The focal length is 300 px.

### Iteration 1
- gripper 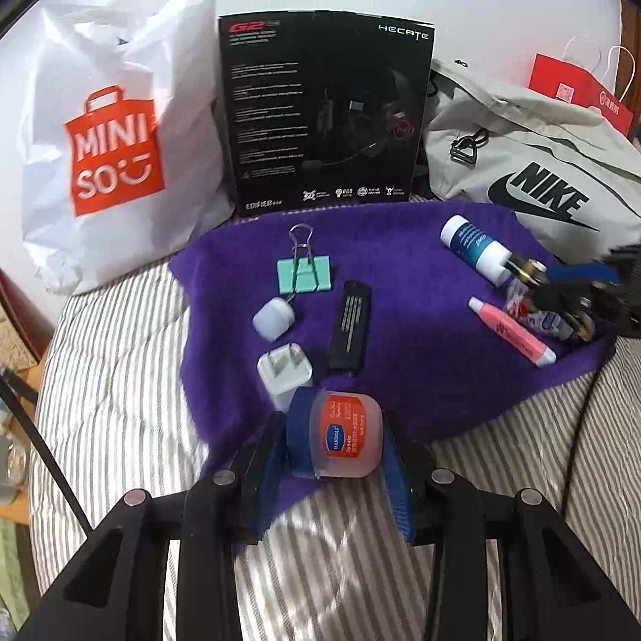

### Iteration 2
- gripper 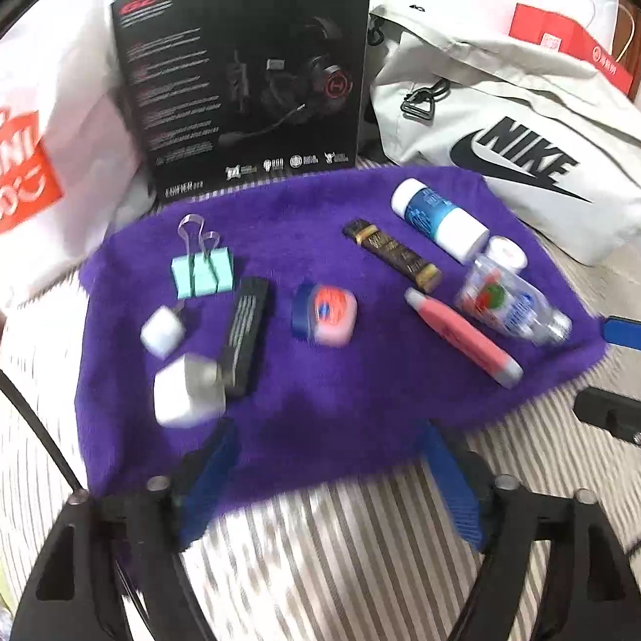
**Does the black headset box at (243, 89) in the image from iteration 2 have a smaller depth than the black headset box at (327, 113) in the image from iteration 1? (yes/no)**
yes

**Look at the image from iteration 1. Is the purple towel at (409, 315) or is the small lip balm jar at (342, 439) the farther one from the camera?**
the purple towel

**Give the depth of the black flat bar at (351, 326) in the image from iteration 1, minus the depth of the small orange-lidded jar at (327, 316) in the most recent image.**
4.5 cm

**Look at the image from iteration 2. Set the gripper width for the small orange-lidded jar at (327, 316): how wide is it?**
3.6 cm

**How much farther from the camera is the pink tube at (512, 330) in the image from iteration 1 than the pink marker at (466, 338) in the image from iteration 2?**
4.0 cm

